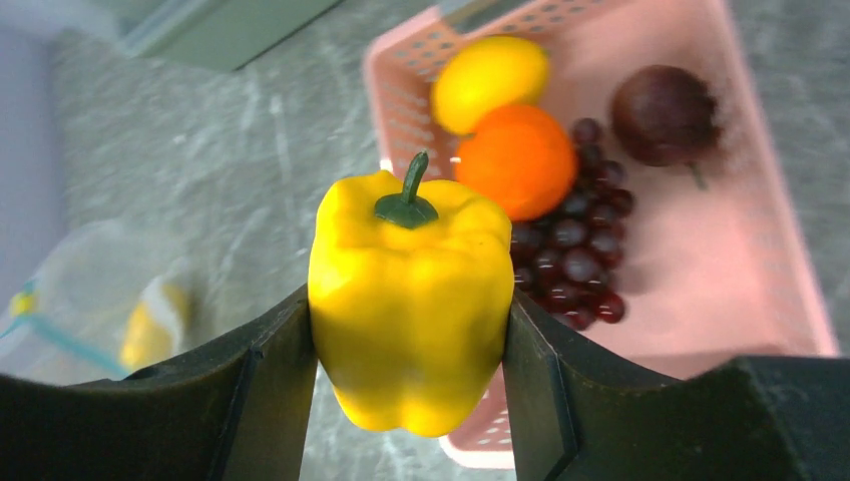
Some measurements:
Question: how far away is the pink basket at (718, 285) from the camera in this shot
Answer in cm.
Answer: Maybe 27.7 centimetres.

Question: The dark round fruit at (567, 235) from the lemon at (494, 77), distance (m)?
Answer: roughly 0.117 metres

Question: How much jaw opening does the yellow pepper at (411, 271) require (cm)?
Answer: Around 5.7 centimetres across.

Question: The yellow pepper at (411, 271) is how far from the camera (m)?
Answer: Depth: 0.117 metres.

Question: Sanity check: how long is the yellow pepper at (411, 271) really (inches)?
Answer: Around 3.5 inches, longest side.

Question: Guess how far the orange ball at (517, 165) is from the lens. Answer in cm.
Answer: It's roughly 25.6 centimetres from the lens.

